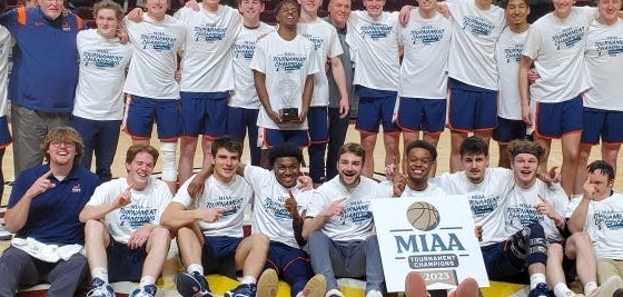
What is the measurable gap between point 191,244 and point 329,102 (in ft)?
8.34

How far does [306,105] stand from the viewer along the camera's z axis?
28.7 feet

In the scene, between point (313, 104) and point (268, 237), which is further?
point (313, 104)

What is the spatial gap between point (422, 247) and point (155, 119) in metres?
3.11

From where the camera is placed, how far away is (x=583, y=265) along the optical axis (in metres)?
6.96

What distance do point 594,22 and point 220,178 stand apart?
3.47m

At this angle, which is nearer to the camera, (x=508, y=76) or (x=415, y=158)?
(x=415, y=158)

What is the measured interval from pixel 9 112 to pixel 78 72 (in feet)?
2.30

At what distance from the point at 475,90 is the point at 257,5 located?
2002 millimetres

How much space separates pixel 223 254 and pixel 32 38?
95.5 inches

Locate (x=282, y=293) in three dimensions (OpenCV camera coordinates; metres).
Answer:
(-0.20, 1.00, 7.26)

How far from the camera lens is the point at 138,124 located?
29.4ft

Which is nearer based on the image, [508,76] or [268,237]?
[268,237]

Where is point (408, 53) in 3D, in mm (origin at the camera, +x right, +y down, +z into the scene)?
(842, -818, 9011)

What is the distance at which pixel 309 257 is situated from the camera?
724 centimetres

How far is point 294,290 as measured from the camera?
6.97 meters

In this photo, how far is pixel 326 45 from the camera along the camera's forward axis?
8931 mm

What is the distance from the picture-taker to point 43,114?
27.5 ft

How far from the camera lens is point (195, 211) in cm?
721

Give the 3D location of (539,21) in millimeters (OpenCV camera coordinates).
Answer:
(1889, -1052, 8603)

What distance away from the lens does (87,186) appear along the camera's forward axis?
283 inches
